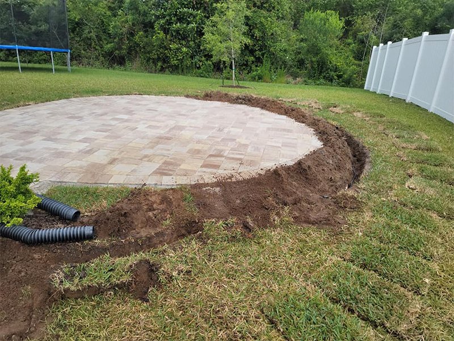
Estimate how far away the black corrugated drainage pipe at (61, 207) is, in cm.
221.7
